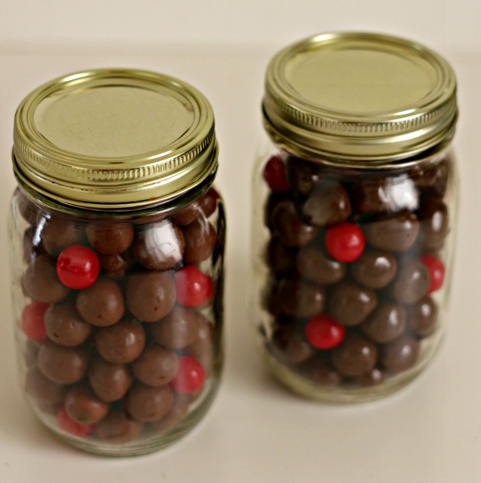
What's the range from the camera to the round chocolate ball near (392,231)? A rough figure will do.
17 inches
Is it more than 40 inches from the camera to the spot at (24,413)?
no
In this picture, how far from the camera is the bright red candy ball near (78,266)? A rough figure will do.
16 inches
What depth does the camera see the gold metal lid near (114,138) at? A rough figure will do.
16 inches
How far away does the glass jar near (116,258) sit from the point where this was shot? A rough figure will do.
16 inches
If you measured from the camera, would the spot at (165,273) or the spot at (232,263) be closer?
the spot at (165,273)
